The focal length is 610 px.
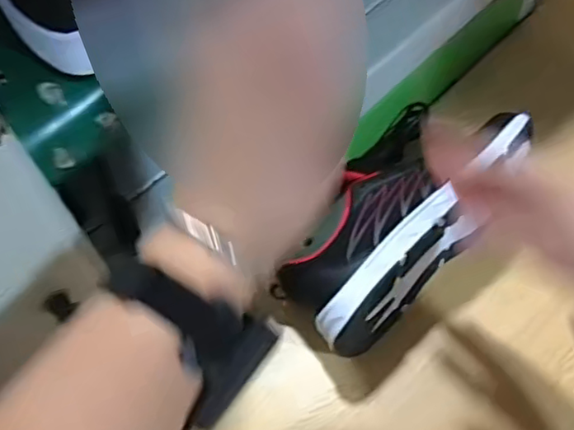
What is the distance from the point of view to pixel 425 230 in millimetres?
469

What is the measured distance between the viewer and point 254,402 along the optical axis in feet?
1.61

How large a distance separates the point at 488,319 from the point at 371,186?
0.490 feet

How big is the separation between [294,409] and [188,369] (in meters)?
0.23

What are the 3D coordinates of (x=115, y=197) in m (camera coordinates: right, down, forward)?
(-0.123, -0.013, 0.438)

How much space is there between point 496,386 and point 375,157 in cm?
23.1

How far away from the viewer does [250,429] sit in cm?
47.8

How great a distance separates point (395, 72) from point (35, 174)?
0.36 metres

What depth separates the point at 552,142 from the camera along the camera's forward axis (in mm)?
616

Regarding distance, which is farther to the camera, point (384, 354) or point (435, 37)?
point (435, 37)

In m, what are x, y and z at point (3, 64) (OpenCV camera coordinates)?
(-0.169, -0.090, 0.366)

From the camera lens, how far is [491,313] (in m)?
0.52

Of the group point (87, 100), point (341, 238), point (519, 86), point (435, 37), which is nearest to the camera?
point (87, 100)

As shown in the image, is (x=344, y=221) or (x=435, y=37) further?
(x=435, y=37)

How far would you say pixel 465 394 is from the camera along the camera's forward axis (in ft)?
1.61

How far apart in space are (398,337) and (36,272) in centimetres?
30.5

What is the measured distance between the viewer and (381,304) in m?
0.48

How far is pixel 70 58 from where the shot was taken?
339mm

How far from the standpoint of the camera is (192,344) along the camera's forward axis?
27.2cm

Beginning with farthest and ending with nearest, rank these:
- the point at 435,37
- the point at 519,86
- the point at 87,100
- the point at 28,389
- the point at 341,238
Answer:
the point at 519,86, the point at 435,37, the point at 341,238, the point at 87,100, the point at 28,389

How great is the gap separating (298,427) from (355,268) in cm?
13.3

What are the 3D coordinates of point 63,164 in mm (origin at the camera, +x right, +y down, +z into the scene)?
(-133, -30, 365)

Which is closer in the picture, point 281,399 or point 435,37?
point 281,399
